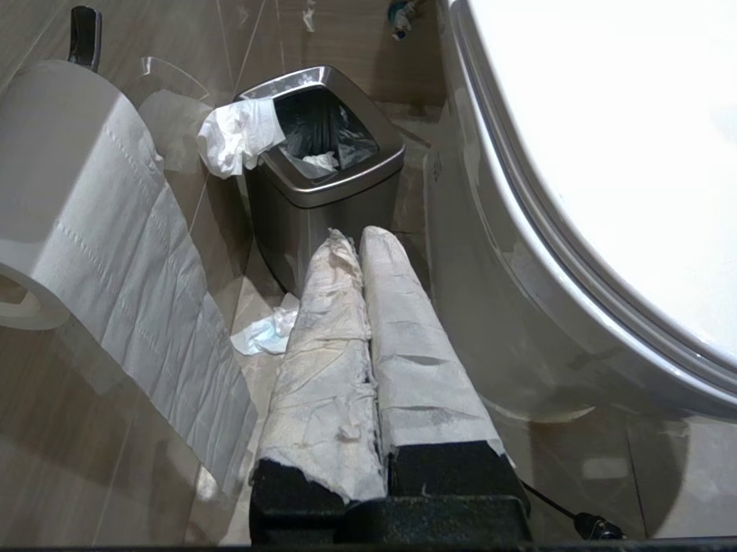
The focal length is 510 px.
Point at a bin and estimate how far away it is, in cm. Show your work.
Pixel: (309, 198)
Edges: (248, 190), (401, 167)
Size in pixels = sqrt((401 - 248)**2 + (190 - 167)**2) = 155 px
Physical size ~ 20.2 cm
Depth = focal length * physical size / size in pixels = 510 * 20.2 / 155 = 66.5 cm
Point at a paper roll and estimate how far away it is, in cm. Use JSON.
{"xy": [52, 210], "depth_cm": 18.4}
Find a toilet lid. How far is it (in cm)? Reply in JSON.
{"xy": [647, 87], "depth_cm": 44.0}
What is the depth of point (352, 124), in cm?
67.8
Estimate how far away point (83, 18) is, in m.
0.21
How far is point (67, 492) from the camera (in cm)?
37.1
